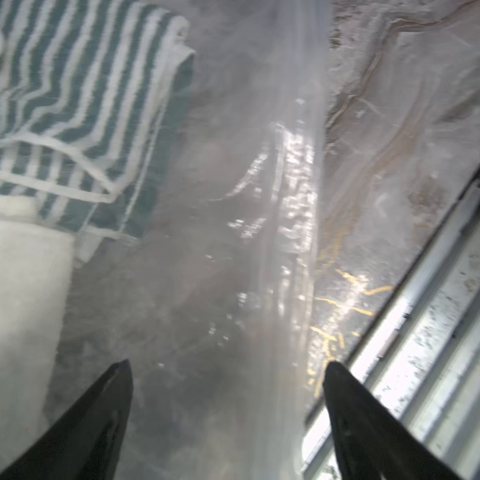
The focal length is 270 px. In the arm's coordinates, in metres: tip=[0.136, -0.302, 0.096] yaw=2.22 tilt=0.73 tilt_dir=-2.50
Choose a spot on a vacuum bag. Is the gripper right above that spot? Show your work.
Vacuum bag: at (224, 187)
Going straight down, the gripper lands at: (228, 345)
Offset right in the image ≈ -0.004 m
Offset up in the image ≈ 0.106 m
Image right, in the arm's axes = (cos(yaw), sin(yaw)) = (cos(2.22), sin(2.22)) = (-0.605, 0.797)
Image up, in the arm's axes = (-sin(yaw), cos(yaw)) = (-0.797, -0.605)
Move = offset right × image right + offset up × image up = -0.004 × (-0.605, 0.797) + 0.106 × (-0.797, -0.605) = (-0.082, -0.067) m
New position = tip + move = (0.136, -0.302) + (-0.082, -0.067) = (0.054, -0.369) m
Length of the move = √((-0.082)² + (-0.067)²) = 0.106 m
Lined up (within 0.02 m)? 0.106 ≥ 0.02, so no
